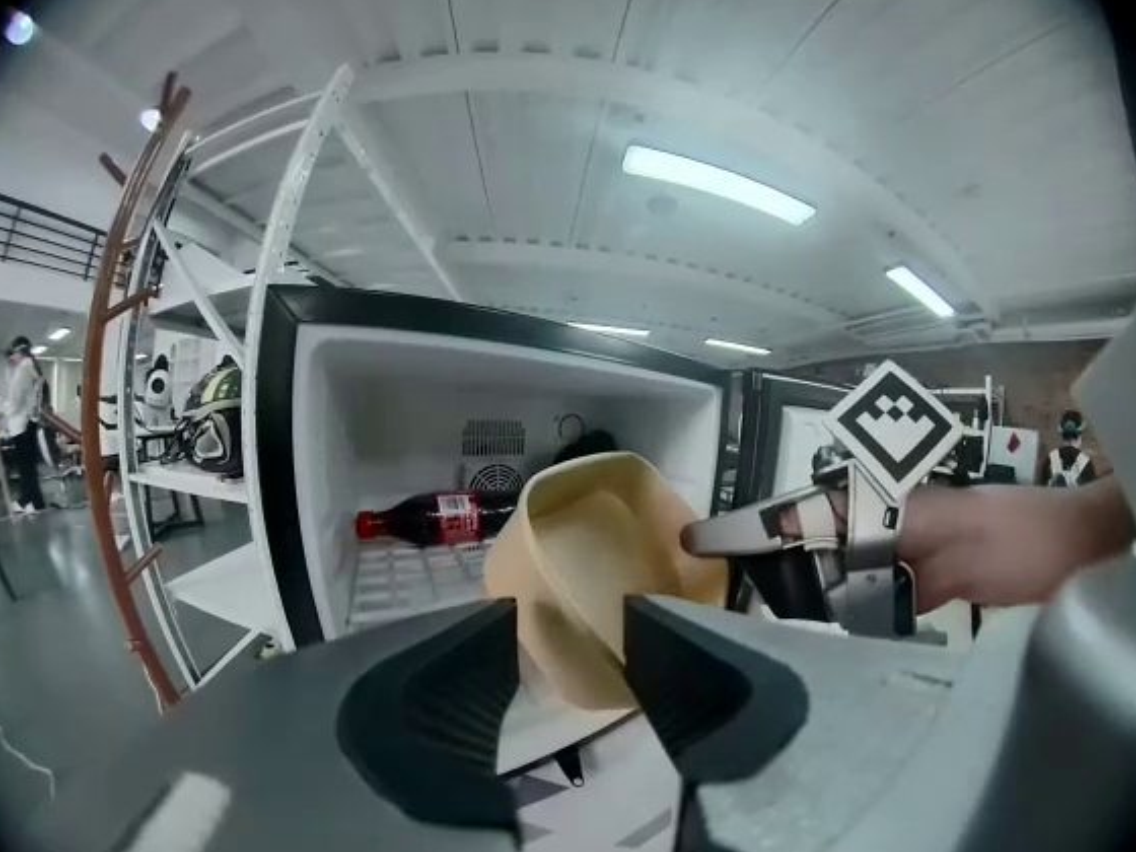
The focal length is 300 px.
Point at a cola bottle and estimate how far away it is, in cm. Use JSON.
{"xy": [431, 520], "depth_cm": 30.2}
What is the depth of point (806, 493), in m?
0.16
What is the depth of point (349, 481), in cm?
26.0
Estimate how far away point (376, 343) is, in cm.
15.4
